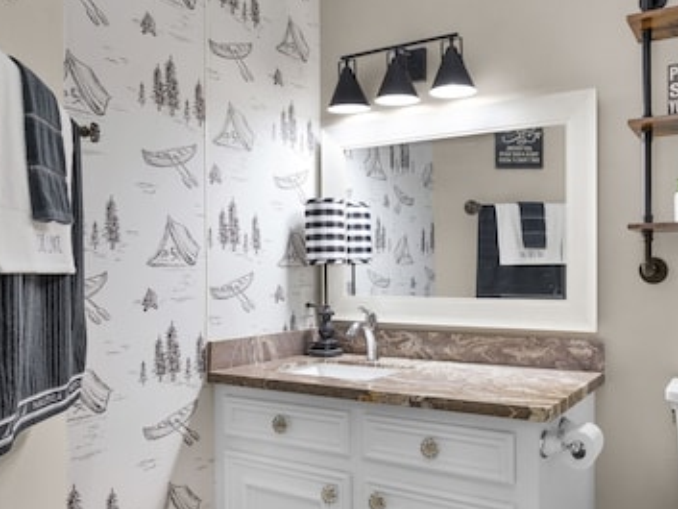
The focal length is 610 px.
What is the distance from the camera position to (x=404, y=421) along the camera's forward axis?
1801 mm

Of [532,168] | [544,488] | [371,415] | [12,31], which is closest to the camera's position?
[12,31]

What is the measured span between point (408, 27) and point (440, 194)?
28.3 inches

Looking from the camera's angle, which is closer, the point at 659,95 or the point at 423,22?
the point at 659,95

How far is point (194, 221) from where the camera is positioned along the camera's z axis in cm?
223

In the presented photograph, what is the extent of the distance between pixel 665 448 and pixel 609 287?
0.57 metres

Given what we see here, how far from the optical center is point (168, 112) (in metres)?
2.16

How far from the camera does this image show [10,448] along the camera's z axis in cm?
115

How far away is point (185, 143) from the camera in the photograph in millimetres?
2210

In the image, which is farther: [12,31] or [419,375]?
[419,375]

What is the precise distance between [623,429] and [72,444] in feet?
5.63

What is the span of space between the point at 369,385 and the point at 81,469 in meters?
0.86

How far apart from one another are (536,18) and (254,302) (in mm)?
1512

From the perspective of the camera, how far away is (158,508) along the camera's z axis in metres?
2.09

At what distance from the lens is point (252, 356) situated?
242cm

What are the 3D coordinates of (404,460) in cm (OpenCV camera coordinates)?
(20, 61, 180)

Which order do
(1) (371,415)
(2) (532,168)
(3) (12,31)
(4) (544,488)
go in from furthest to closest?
(2) (532,168) > (1) (371,415) > (4) (544,488) > (3) (12,31)

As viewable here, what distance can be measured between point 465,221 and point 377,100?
2.03 feet

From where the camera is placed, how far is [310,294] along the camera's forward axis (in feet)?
9.04

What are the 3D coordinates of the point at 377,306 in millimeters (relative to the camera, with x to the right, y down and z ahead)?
(175, 224, 2623)

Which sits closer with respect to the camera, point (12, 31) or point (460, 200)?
point (12, 31)

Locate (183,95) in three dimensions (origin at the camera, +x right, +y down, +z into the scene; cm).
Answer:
(-51, -54, 221)

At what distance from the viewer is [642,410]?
76.0 inches
